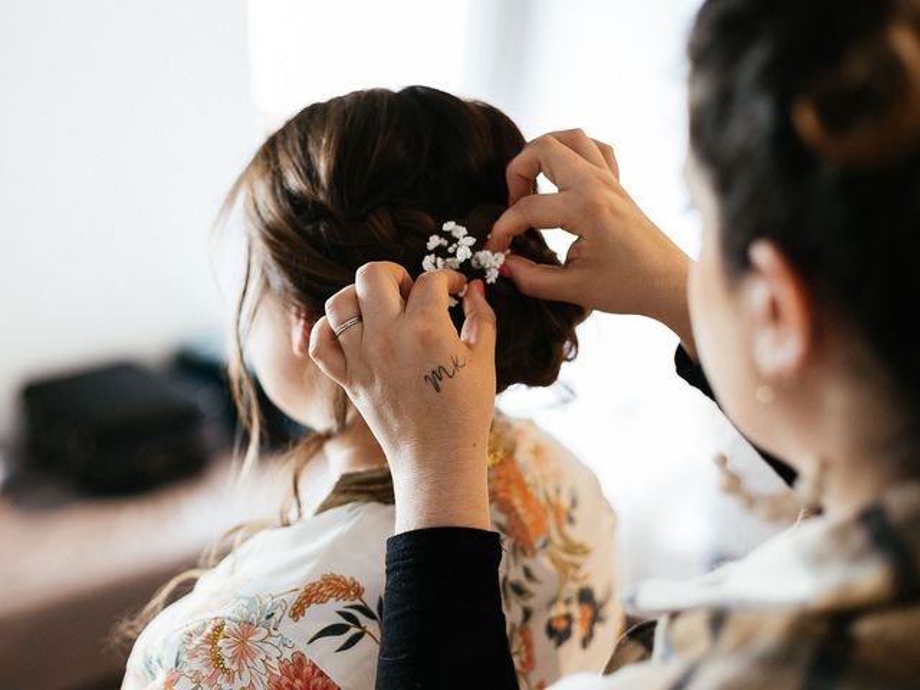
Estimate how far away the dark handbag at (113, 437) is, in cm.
195.6
